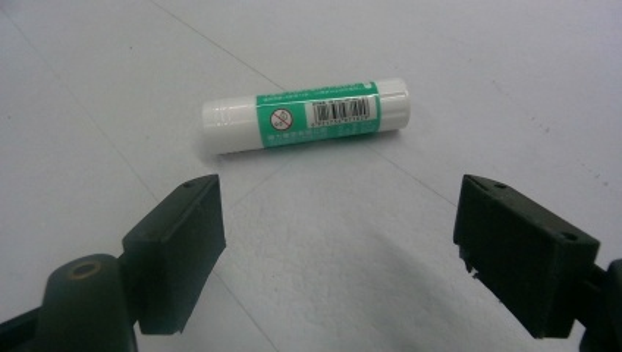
**What length does the glue stick have? No need to be exact. Write numbers in words.**
ninety-six millimetres

**Not the length, the width: how wide is the glue stick? No need to be exact. Write numbers in words.**
twenty-five millimetres

